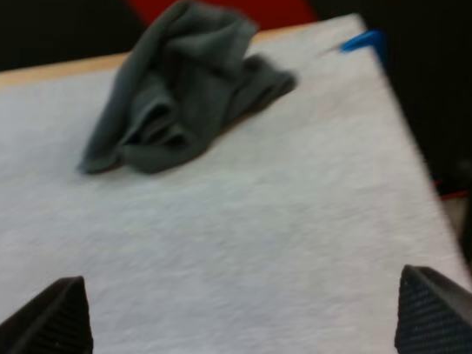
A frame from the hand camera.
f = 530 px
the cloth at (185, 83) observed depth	58 cm.
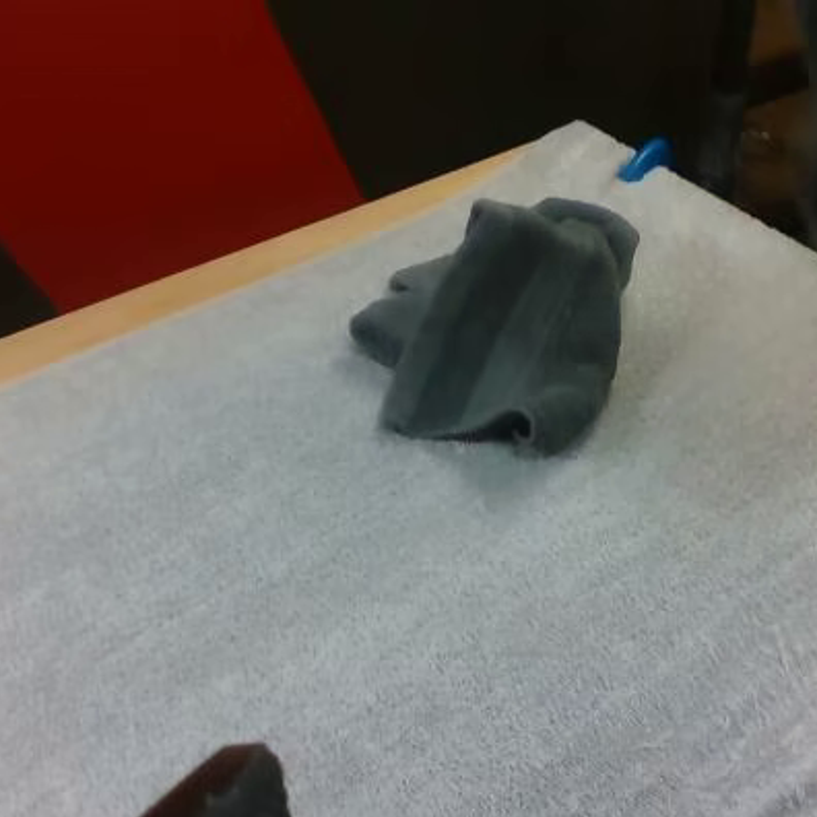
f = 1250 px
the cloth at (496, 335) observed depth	65 cm.
